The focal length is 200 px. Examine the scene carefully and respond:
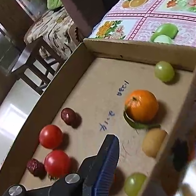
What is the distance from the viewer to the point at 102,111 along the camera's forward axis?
254 millimetres

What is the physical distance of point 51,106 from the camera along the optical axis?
0.309 m

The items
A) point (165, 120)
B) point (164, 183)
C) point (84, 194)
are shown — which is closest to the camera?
point (84, 194)

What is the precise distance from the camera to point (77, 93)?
0.309m

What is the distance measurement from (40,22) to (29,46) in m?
0.723

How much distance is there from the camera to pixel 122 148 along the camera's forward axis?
0.208 m

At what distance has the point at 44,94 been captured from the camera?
30.3 cm

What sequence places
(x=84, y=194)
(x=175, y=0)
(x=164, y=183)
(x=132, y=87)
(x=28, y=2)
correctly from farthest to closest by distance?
(x=28, y=2), (x=175, y=0), (x=132, y=87), (x=164, y=183), (x=84, y=194)

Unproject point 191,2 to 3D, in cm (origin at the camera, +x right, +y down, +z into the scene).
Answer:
(14.3, -15.5, 27.3)

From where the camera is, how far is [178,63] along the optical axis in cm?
21.2

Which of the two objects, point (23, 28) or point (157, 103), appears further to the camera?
point (23, 28)

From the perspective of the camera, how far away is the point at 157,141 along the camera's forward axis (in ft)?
0.549

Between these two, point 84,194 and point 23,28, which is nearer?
point 84,194

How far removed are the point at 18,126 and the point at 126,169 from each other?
7.197 feet

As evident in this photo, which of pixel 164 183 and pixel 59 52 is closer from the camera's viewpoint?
pixel 164 183

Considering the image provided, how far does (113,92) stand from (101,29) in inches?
7.16

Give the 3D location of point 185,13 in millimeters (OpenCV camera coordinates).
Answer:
(128, -132, 268)

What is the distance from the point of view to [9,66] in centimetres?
291.1

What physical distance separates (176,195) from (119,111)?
0.117m

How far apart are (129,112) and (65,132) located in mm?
116

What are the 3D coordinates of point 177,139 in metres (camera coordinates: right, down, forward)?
(0.075, 0.041, 0.180)

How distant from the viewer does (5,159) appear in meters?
0.275

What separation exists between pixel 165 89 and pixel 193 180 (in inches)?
4.17
